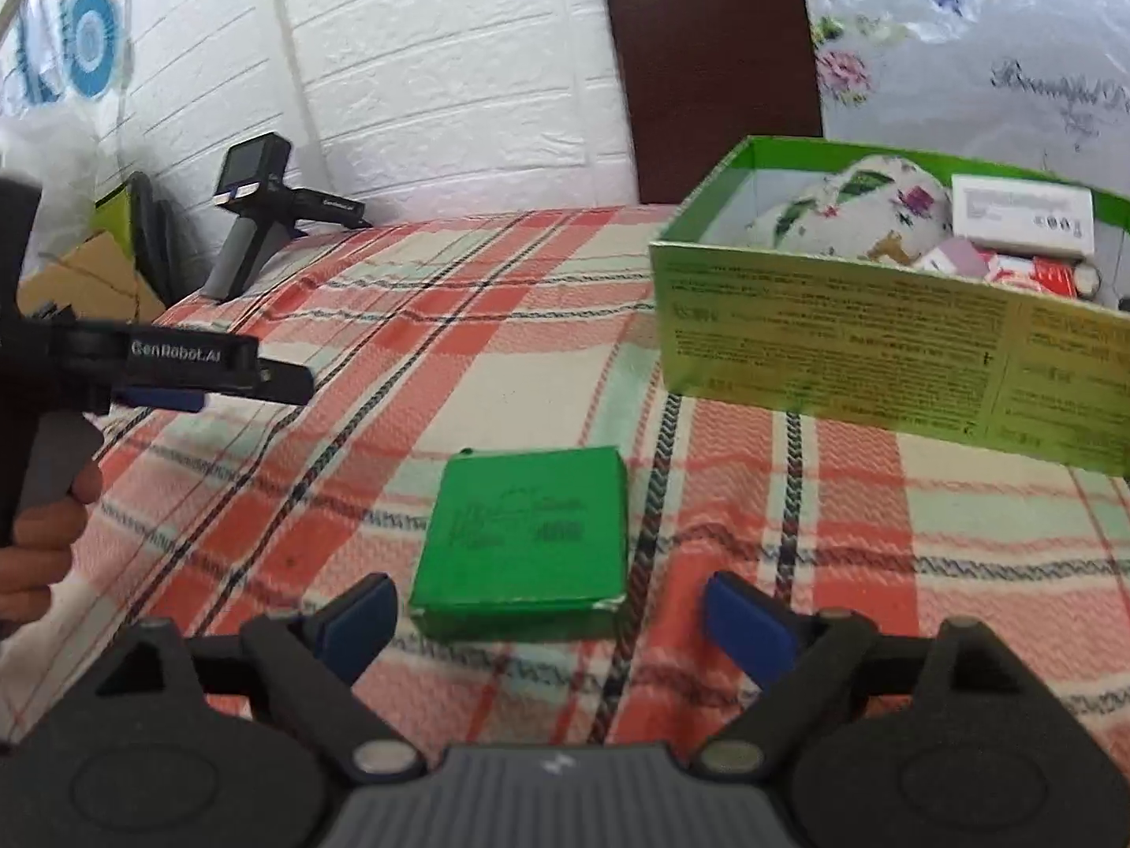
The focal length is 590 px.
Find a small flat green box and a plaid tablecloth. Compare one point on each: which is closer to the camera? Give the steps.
Small flat green box: at (523, 533), depth ~ 16.7 cm
Plaid tablecloth: at (385, 391), depth ~ 29.3 cm
Comparison: 16.7 < 29.3
Closer: small flat green box
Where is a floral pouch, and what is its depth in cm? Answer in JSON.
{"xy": [858, 210], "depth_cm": 22.8}
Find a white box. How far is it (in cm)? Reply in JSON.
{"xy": [1023, 214], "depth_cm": 18.9}
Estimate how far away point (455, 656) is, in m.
0.159
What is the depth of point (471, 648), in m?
0.160
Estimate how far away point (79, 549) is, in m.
0.234
